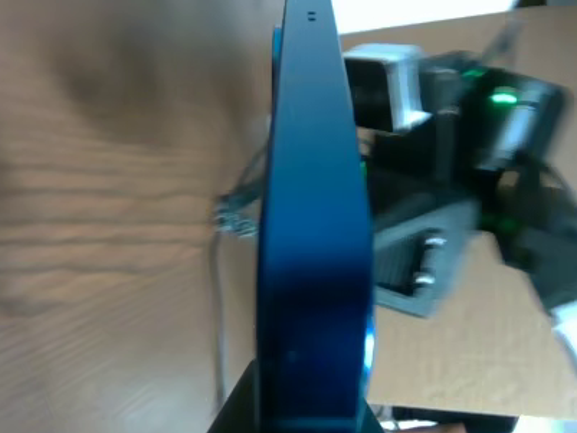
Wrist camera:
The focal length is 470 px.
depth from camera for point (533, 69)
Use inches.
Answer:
32.8
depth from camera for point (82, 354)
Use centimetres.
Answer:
27.3
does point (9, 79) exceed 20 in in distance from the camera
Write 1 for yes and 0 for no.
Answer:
0
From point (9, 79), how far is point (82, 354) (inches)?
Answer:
6.0
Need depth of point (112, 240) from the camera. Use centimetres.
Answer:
30.2
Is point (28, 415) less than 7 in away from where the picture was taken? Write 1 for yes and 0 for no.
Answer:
0
